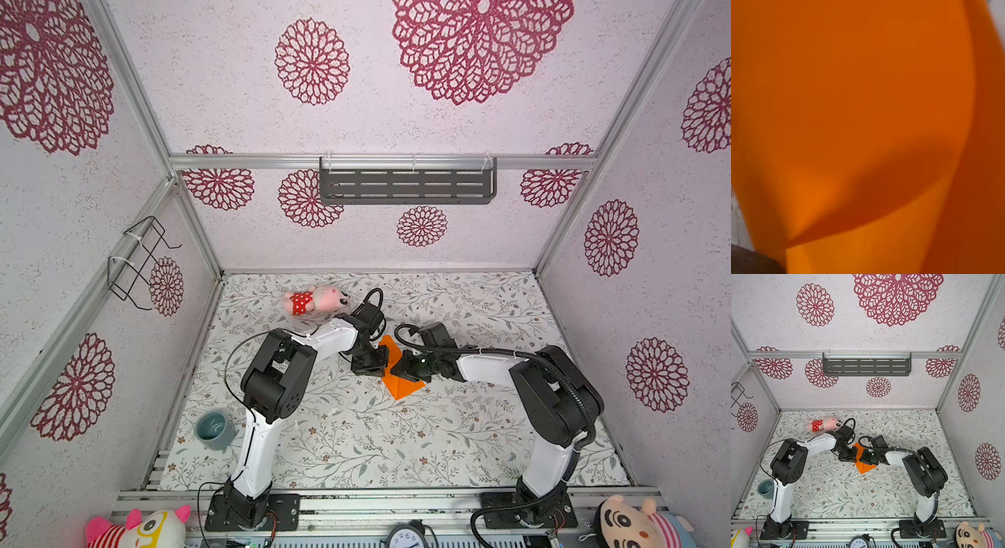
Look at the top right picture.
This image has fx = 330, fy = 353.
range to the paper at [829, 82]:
98 mm.
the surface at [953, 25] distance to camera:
86 mm.
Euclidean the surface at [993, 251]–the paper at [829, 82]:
58 mm.
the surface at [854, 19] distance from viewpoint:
93 mm.
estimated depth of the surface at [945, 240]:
89 mm.
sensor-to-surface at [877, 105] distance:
92 mm.
